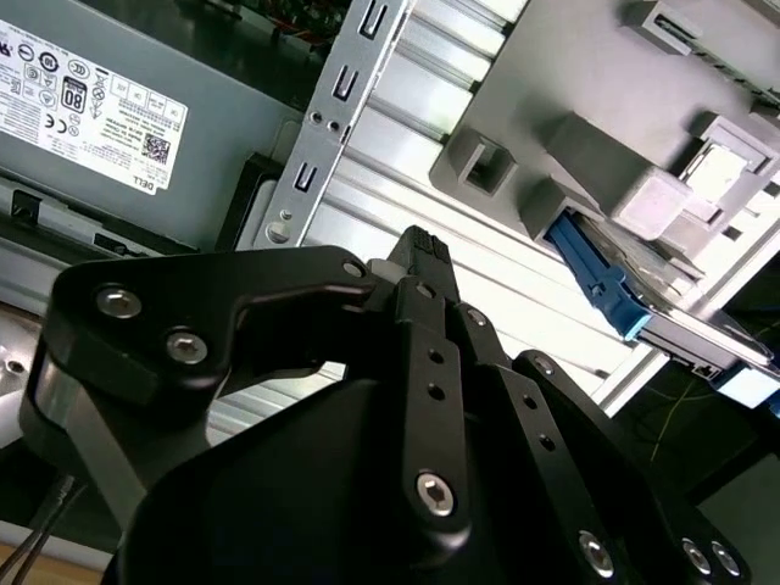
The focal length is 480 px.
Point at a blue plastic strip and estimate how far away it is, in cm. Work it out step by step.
Location: (600, 279)
Endpoints: (582, 291), (611, 264)
Span in pixels = sqrt((611 - 582)^2 + (291 - 264)^2) = 40 px
Real span: about 2.1 cm
Depth = focal length * real span / span in pixels = 480 * 2.1 / 40 = 25.2 cm
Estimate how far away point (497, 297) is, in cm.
41.0
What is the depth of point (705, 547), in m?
0.08
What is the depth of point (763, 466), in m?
1.57
